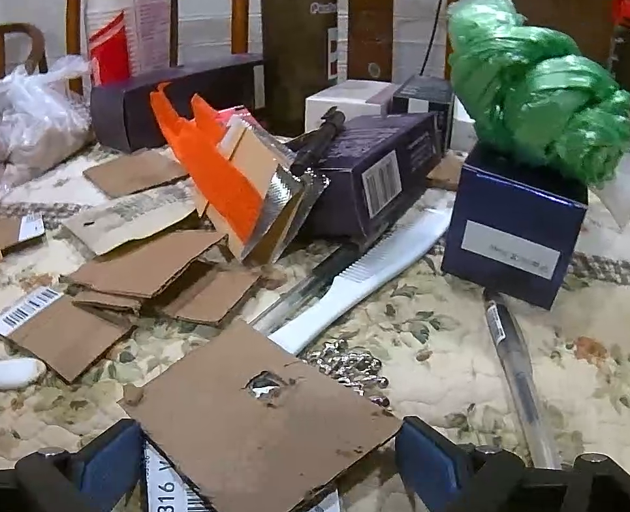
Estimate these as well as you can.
Q1. Which one is more distant from the lens: the white comb at (362, 285) or the barcode label at (179, 507)?
A1. white comb

Q2. Depth of the floral-cloth table at (617, 357) from the viewer in cm? Just the number.
A2. 18.9

Q3. the depth at point (181, 320) in cm? Just the number.
A3. 20.1

Q4. Would point (410, 260) be more than 50 centimeters from the camera in this shot?
A4. no

Q5. Now find how far the barcode label at (179, 507) is from the white comb at (362, 285). Measure in cm. Just the number.
A5. 12.9

